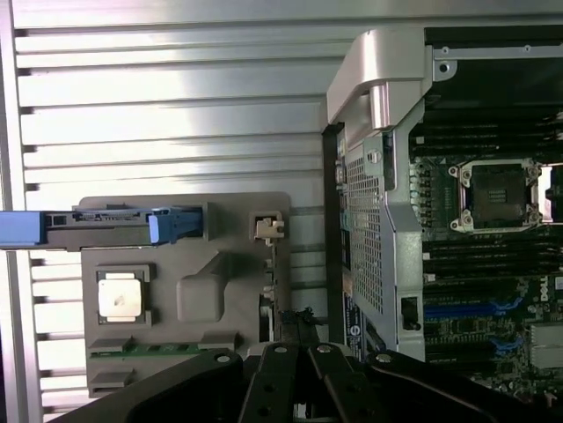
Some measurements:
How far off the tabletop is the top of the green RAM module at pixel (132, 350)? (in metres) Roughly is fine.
Its top is 0.03 m up.
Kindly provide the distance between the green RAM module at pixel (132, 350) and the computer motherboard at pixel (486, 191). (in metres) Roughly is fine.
~0.40 m
